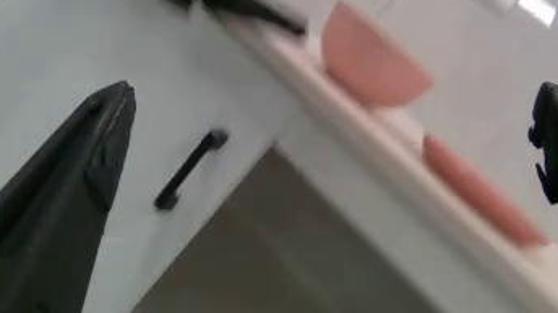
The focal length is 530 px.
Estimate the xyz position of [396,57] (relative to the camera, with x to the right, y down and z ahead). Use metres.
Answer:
(0.117, -0.099, 0.520)

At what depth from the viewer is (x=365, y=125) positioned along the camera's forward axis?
1.447 ft

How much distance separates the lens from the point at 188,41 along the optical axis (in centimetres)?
53.5

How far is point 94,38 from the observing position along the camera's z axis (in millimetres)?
590

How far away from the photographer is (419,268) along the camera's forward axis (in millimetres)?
435

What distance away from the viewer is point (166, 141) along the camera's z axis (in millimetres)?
546

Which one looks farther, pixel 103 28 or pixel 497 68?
pixel 497 68

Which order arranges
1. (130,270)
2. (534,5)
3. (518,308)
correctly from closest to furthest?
(518,308) → (130,270) → (534,5)

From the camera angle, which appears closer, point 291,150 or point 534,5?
point 291,150

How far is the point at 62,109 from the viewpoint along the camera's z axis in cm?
60.7

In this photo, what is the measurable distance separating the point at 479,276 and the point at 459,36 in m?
0.684

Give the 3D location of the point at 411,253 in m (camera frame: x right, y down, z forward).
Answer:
(0.108, 0.080, 0.438)

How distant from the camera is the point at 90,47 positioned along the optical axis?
0.592 m

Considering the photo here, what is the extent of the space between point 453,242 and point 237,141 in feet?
0.708

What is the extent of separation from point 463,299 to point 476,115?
0.632 meters

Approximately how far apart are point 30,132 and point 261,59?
314mm

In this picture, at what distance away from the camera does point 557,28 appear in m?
0.912

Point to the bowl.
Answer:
[373,55]
